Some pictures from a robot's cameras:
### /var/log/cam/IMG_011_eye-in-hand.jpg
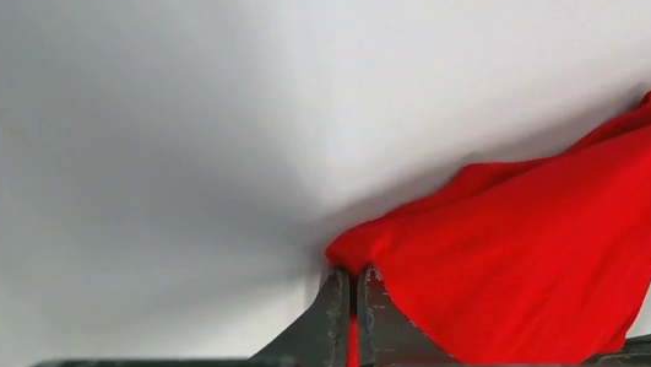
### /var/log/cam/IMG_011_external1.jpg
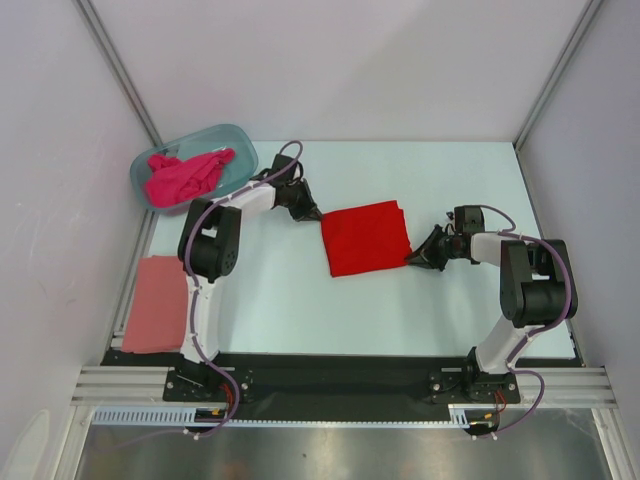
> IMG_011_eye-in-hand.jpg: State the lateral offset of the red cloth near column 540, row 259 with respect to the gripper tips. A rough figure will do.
Right by 7 centimeters.
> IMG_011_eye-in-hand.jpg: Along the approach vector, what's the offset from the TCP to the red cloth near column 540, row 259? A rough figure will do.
3 centimeters.
